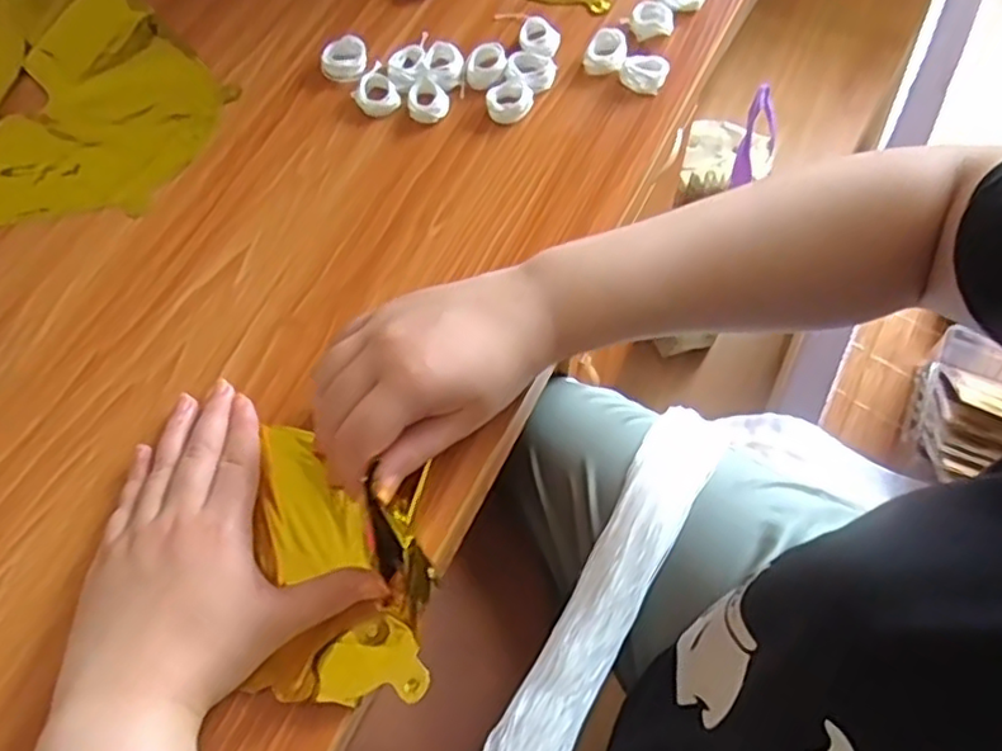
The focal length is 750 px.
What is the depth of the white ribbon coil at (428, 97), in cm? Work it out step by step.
Edge pixels: (428, 77), (428, 124)
Actual span ≈ 3.2 cm
Apparent span = 124 − 77 = 47 px
Depth = focal length × actual span / apparent span = 750 × 3.2 / 47 = 51.1 cm
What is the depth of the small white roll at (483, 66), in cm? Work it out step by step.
Edge pixels: (486, 42), (486, 90)
Actual span ≈ 3.3 cm
Apparent span = 90 − 42 = 48 px
Depth = focal length × actual span / apparent span = 750 × 3.3 / 48 = 51.6 cm
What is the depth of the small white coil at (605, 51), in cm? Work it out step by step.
Edge pixels: (605, 27), (605, 75)
Actual span ≈ 3.3 cm
Apparent span = 75 − 27 = 48 px
Depth = focal length × actual span / apparent span = 750 × 3.3 / 48 = 51.6 cm
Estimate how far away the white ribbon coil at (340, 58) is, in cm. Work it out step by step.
Edge pixels: (343, 35), (343, 83)
Actual span ≈ 3.3 cm
Apparent span = 83 − 35 = 48 px
Depth = focal length × actual span / apparent span = 750 × 3.3 / 48 = 51.6 cm
